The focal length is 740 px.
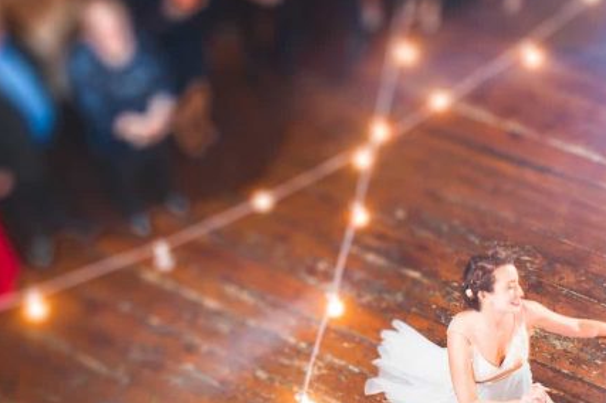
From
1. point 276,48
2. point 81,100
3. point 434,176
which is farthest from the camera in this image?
point 276,48

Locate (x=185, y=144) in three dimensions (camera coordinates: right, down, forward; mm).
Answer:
(-620, -309, 4386)

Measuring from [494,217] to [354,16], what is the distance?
245 cm

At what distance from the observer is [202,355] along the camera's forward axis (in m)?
3.10

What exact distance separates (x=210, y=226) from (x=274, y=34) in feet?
4.77

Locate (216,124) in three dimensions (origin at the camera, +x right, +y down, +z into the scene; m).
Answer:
(-0.47, -0.44, 4.51)

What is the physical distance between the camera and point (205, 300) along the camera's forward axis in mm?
3371

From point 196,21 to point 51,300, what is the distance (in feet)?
5.29

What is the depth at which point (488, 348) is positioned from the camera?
222 centimetres

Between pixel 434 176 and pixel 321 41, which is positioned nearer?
pixel 434 176

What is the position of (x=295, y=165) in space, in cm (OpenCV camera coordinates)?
(-2, -18, 388)

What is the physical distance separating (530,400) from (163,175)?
8.06ft

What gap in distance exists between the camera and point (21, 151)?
3941 millimetres

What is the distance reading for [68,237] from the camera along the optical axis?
4158 mm

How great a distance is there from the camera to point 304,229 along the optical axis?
3389mm

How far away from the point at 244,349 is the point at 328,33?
252cm

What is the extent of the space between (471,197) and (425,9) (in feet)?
7.04

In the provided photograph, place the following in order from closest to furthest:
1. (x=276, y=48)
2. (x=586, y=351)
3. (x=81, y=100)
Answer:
(x=586, y=351)
(x=81, y=100)
(x=276, y=48)

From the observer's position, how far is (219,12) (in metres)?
4.69

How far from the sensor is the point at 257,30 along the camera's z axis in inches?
188

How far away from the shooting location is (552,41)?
3897mm

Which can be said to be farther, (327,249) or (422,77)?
(422,77)
